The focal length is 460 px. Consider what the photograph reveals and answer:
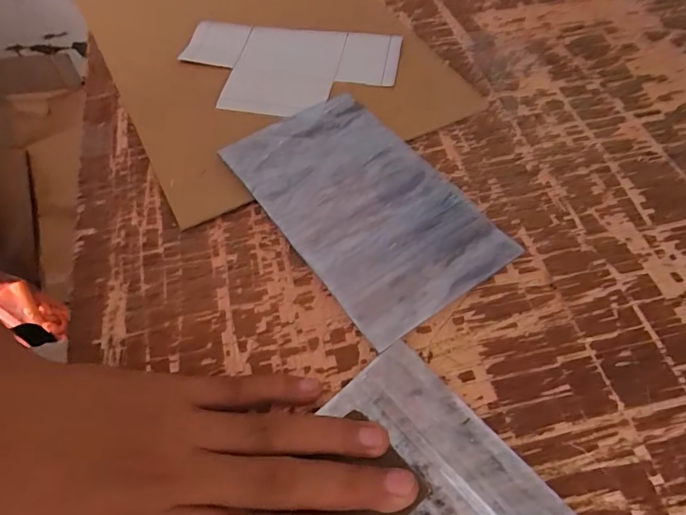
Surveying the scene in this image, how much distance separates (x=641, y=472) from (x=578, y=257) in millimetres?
116

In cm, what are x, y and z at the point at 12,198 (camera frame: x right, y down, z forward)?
(-87.8, -15.7, 122.1)

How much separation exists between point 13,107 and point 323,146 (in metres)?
1.237

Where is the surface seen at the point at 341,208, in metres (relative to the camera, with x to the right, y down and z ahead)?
(-0.001, -0.030, 0.279)

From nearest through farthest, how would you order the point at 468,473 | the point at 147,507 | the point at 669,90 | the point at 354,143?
the point at 147,507 < the point at 468,473 < the point at 354,143 < the point at 669,90

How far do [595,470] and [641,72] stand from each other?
0.320 m

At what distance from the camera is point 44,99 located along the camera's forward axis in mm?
1149

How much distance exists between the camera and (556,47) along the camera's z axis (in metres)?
0.387

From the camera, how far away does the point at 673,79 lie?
365 millimetres

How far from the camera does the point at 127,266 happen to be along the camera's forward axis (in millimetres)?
269

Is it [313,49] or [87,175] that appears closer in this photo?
[87,175]

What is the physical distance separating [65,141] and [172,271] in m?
1.160

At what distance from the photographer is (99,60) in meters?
0.381

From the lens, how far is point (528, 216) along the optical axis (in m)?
0.287

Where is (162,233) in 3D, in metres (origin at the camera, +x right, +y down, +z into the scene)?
(-0.111, -0.015, 0.282)

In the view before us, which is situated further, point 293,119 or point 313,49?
point 313,49

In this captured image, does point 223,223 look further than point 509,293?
Yes

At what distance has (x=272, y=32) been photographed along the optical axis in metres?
0.387

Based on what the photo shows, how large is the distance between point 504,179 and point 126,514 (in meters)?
0.274

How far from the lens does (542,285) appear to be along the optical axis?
0.855ft

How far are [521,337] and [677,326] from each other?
87 millimetres

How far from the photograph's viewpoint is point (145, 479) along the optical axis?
0.181 meters

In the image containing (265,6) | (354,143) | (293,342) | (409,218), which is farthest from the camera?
(265,6)
